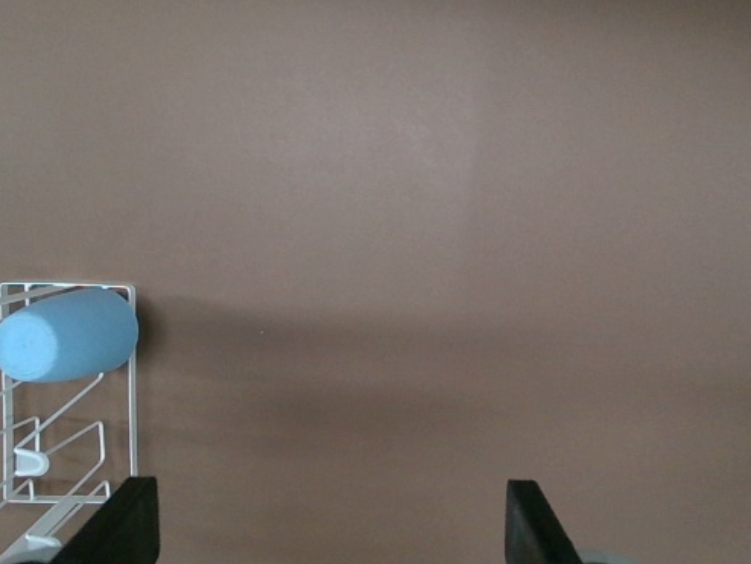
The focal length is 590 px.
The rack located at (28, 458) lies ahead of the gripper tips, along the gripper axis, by 28 cm.
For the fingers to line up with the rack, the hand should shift 26 cm left.
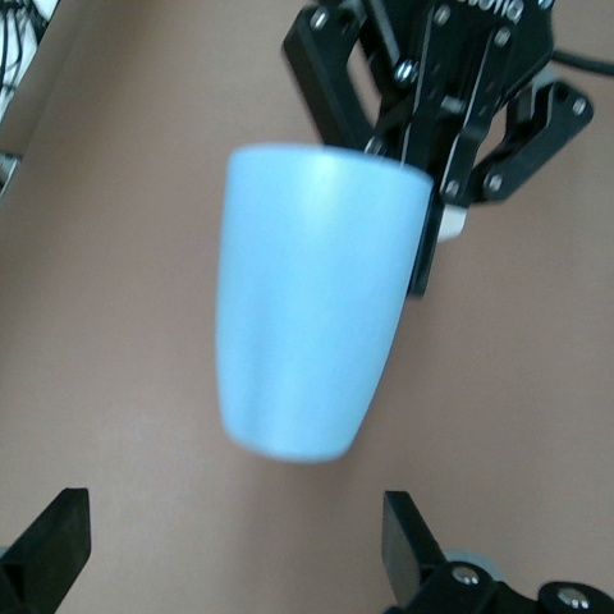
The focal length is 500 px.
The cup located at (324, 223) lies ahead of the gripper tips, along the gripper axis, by 3 cm.
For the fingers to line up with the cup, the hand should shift 3 cm right.
